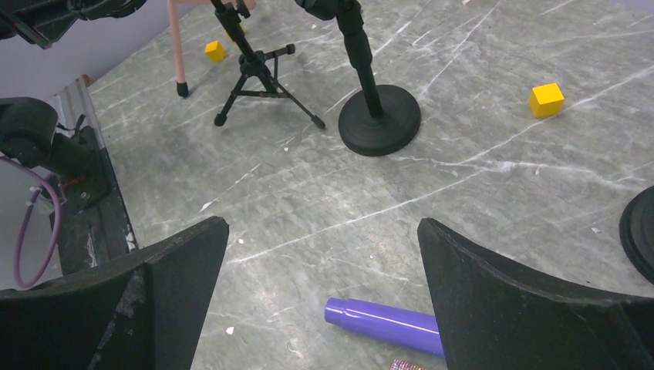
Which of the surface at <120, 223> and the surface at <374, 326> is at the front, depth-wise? The surface at <374, 326>.
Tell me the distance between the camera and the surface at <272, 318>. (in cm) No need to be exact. 37 cm.
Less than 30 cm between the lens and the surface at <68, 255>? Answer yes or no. No.
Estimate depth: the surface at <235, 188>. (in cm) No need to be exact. 48 cm.
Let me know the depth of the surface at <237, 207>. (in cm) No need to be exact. 46 cm.
